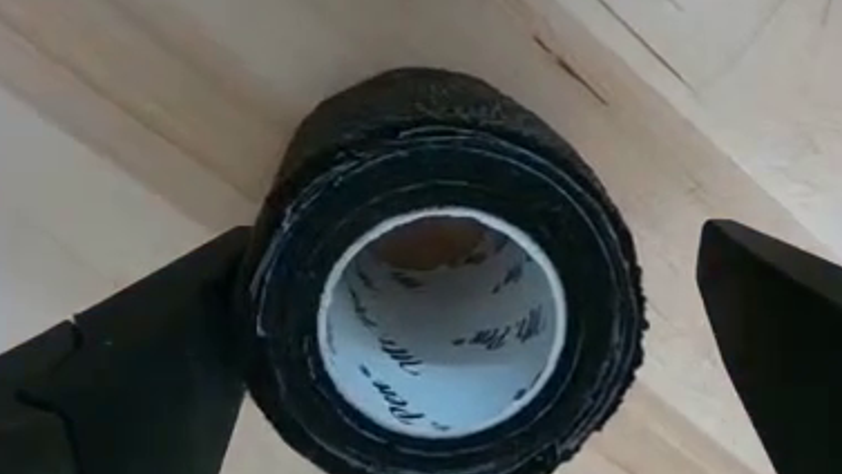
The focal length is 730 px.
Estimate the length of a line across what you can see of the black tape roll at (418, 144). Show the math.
Physical size ≈ 5.0 cm
Edge pixels: (259, 216), (634, 375)
Apparent size = √((634 − 259)² + (375 − 216)²) = 407 px
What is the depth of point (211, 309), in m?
0.084
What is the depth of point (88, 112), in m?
0.128
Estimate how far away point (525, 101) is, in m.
0.133
